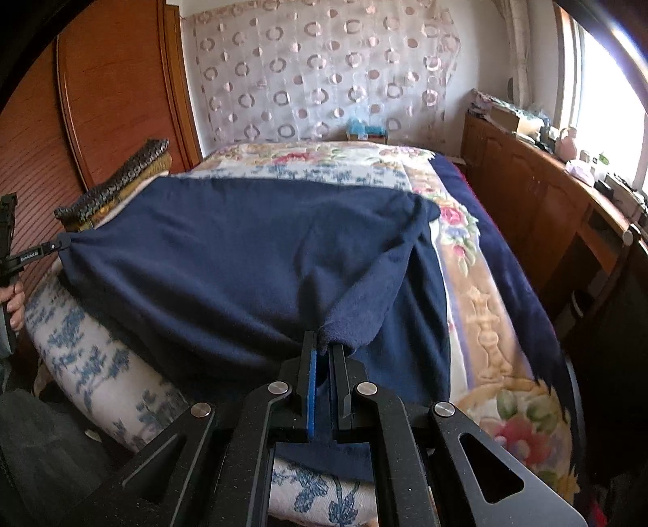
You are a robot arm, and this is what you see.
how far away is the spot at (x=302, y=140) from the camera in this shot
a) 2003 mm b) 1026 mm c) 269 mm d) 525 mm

a)

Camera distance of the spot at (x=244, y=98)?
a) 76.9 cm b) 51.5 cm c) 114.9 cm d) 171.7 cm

d)

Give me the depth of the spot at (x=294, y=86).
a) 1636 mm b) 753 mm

a)

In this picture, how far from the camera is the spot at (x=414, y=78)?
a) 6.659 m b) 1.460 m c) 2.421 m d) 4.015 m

b)

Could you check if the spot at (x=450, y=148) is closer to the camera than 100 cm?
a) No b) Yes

a)

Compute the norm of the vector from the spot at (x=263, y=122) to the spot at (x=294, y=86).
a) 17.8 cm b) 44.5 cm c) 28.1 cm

b)

